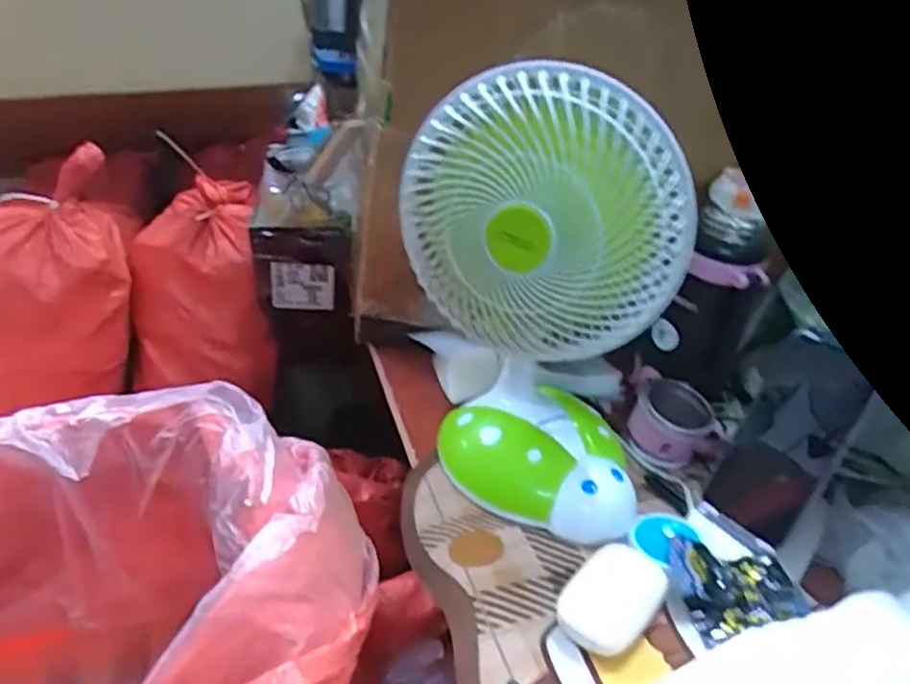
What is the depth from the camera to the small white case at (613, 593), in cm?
51.5
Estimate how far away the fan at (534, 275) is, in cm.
56.7
